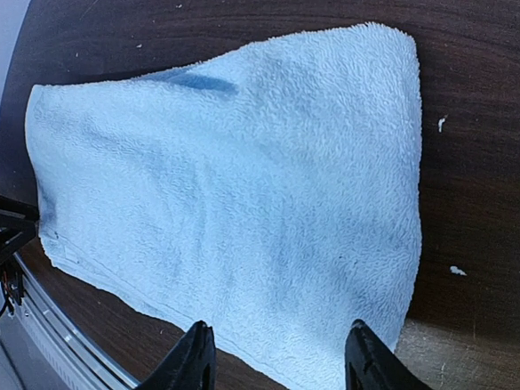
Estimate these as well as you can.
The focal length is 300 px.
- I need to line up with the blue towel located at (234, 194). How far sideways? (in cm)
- Left 2.2cm.
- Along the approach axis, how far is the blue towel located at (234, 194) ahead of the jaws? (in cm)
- 6.9cm.
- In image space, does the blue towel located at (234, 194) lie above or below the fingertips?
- Above.
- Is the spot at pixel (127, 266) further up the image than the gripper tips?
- Yes.
